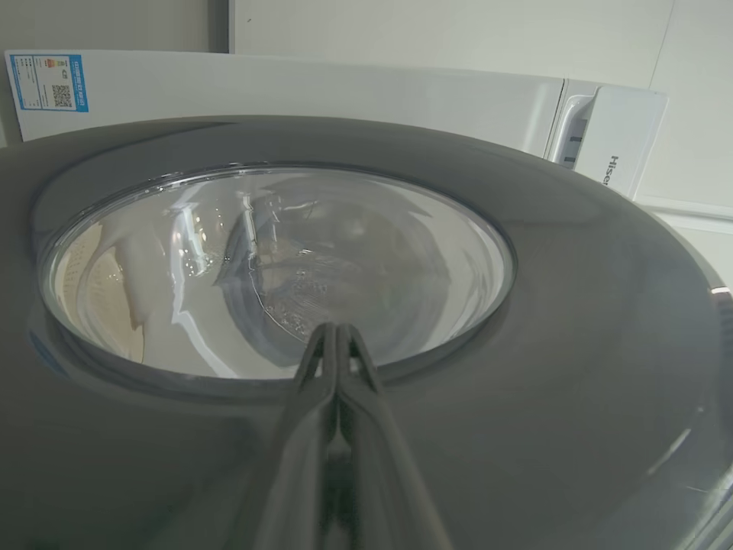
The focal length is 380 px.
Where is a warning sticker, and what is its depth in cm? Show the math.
Pixel: (48, 75)
Edges: (49, 55), (49, 110)
Apparent size = 110 - 55 = 55 px
Actual size ≈ 6.1 cm
Depth = focal length · actual size / apparent size = 380 · 6.1 / 55 = 42.1 cm
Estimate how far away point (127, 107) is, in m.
0.429
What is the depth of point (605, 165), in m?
0.429
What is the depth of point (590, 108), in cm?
40.4
